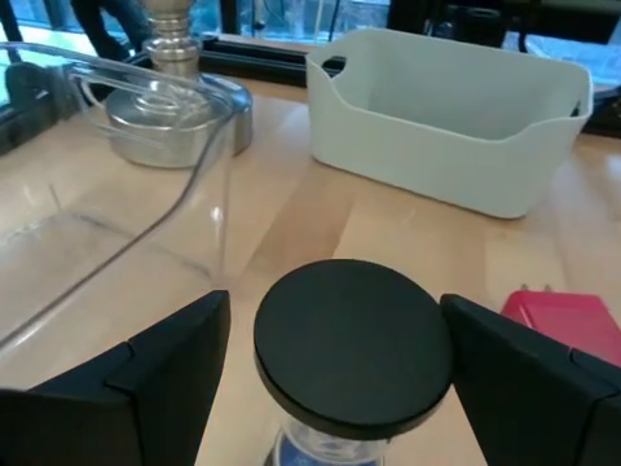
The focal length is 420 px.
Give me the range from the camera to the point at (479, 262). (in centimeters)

Roughly 27.0 centimeters from the viewpoint.

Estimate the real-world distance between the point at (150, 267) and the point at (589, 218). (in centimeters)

Estimated: 31.3 centimeters.

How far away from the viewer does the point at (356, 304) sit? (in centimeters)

10.1 centimeters.

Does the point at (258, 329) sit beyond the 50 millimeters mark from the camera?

Yes

